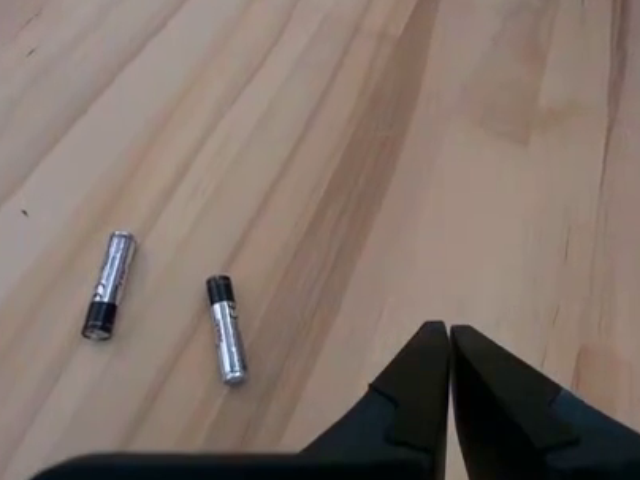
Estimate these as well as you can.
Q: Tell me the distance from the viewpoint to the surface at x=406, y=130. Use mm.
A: 276 millimeters
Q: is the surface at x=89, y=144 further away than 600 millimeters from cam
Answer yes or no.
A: No
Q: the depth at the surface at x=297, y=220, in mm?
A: 242 millimeters
